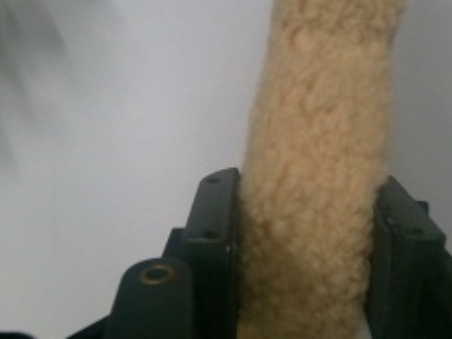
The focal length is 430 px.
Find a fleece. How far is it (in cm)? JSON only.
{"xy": [314, 162], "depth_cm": 8.9}
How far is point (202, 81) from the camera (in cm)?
25.4
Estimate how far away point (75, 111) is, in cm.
27.2
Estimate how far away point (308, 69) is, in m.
0.091
